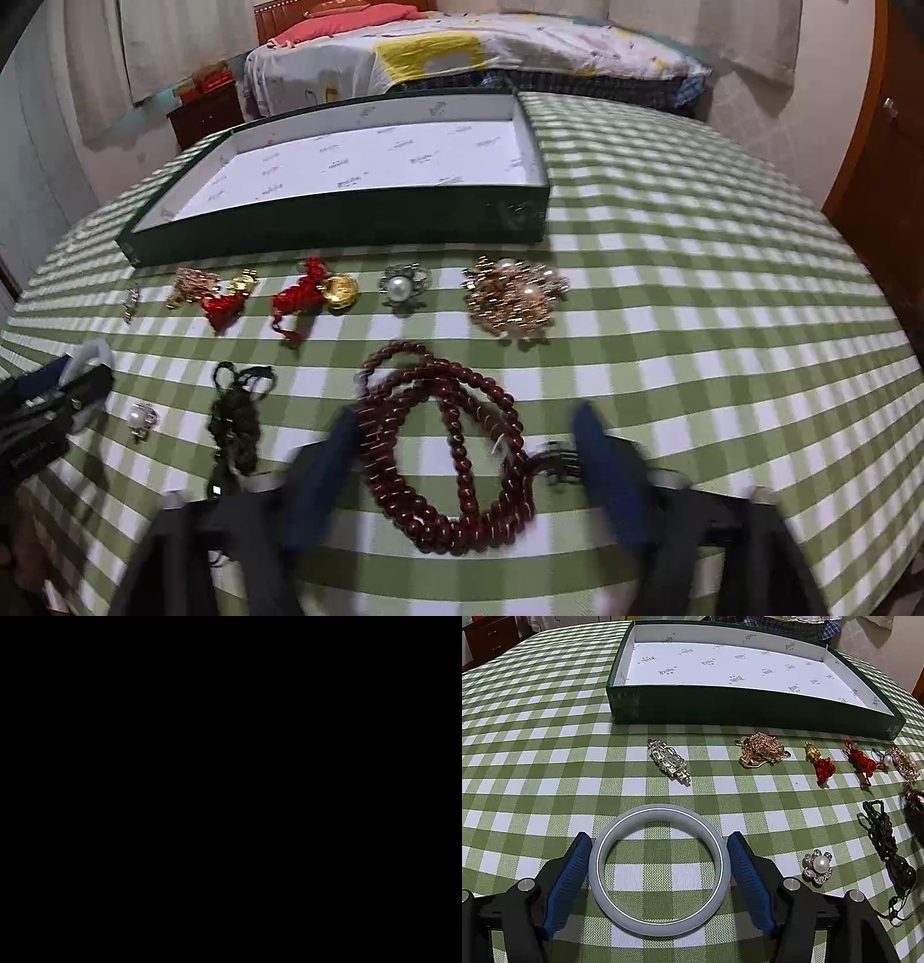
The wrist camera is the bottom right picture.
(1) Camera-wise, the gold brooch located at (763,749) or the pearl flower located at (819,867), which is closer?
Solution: the pearl flower
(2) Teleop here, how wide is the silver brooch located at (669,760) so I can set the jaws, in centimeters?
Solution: 1.7cm
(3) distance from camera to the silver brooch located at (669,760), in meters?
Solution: 0.161m
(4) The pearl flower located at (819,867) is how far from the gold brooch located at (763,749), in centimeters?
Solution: 9.2cm
